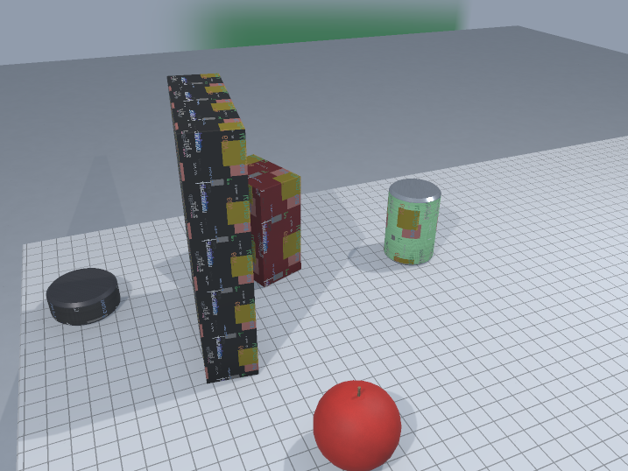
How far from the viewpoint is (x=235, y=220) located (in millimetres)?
527

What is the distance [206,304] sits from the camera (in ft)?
1.85

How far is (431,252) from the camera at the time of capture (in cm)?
82.7

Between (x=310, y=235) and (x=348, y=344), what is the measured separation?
10.40 inches

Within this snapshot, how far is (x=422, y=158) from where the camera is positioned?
2884 mm

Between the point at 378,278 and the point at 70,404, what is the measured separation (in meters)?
0.42

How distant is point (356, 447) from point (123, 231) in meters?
0.57

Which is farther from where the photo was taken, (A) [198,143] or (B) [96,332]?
(B) [96,332]

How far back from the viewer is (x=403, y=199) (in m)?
0.78

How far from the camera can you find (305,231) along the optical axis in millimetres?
909

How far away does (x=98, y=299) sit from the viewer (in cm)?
69.6

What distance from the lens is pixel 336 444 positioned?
488 millimetres

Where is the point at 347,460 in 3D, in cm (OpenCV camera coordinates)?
(2.9, 19.7, 49.0)

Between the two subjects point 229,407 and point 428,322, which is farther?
point 428,322

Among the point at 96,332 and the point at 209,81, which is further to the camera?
the point at 96,332

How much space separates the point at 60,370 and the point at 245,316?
0.23m

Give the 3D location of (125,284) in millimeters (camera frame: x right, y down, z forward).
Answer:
(-260, 67, 780)
